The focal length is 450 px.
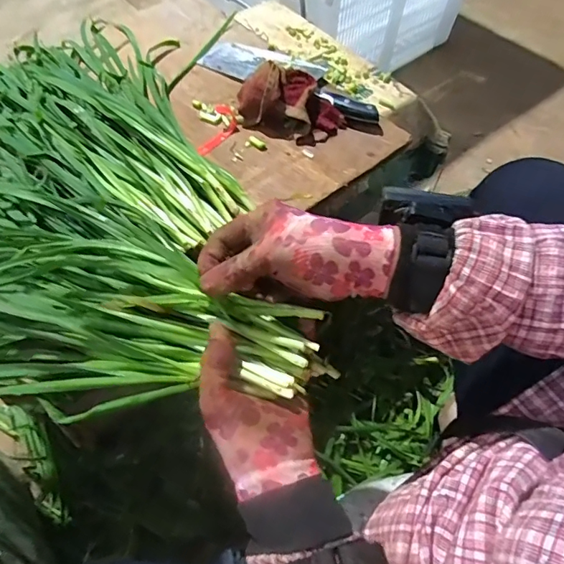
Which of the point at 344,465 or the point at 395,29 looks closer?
the point at 344,465

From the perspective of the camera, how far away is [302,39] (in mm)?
719

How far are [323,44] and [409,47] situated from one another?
670mm

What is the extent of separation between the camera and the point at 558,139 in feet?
3.770

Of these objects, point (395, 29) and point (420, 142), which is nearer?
point (420, 142)

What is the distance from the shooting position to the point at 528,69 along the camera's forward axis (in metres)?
1.325

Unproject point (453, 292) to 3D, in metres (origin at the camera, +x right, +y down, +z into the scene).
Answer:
(0.115, 0.007, 0.303)

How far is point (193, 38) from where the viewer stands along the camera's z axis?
0.710 m

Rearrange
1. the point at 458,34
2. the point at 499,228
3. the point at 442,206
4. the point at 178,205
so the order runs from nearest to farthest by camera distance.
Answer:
1. the point at 499,228
2. the point at 442,206
3. the point at 178,205
4. the point at 458,34

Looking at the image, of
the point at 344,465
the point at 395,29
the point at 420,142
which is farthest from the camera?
the point at 395,29

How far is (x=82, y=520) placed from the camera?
24.60 inches

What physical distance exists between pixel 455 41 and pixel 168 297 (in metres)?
1.393

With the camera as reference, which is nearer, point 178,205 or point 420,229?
point 420,229

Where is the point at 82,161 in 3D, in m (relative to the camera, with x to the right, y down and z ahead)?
(-0.217, -0.131, 0.491)

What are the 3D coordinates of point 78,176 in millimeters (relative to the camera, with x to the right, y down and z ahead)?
(-217, -113, 481)

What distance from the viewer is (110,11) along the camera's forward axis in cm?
159.4

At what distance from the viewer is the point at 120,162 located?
486 mm

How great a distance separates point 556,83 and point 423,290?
131.2cm

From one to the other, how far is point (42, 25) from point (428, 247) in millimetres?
1720

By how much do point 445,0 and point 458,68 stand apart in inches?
9.01

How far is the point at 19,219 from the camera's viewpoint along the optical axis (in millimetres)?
462

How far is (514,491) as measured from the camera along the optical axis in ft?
0.985

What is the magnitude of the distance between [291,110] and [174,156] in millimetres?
162
